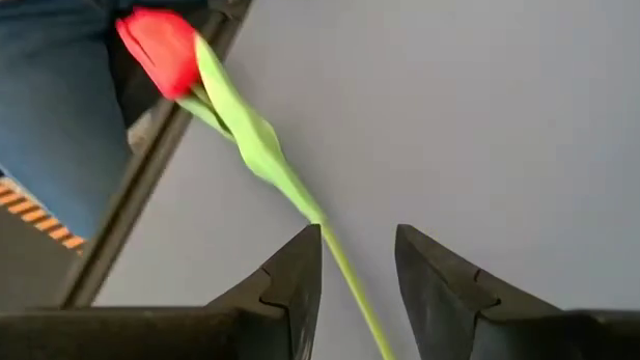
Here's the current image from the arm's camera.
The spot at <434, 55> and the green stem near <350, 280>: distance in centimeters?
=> 12.1 cm
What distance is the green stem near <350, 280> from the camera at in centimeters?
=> 15.6 cm
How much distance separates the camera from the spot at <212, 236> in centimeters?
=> 17.3 cm
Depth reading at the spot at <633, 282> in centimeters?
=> 14.1 cm
